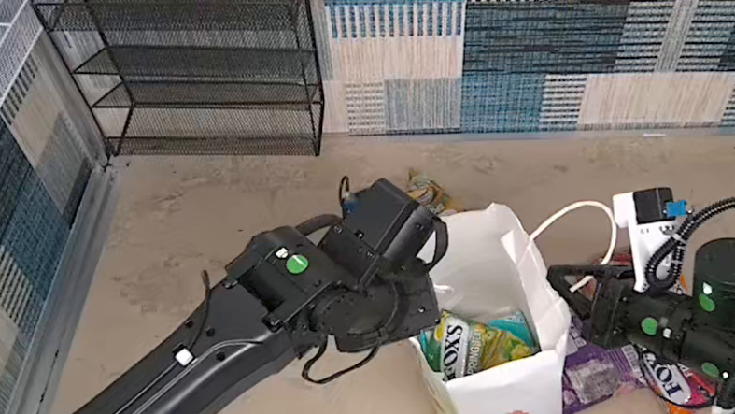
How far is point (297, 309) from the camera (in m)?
0.472
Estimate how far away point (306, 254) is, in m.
0.503
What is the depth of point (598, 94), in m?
1.236
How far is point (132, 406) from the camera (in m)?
0.436
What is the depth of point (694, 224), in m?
0.627
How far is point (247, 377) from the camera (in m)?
0.478
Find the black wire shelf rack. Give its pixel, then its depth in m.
(194, 48), 1.135 m
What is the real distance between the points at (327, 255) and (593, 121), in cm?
88.3
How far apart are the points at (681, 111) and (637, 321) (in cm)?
74.4
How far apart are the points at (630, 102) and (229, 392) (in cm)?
98.0
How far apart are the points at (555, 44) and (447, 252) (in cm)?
67.2
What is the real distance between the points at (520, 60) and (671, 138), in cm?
32.1
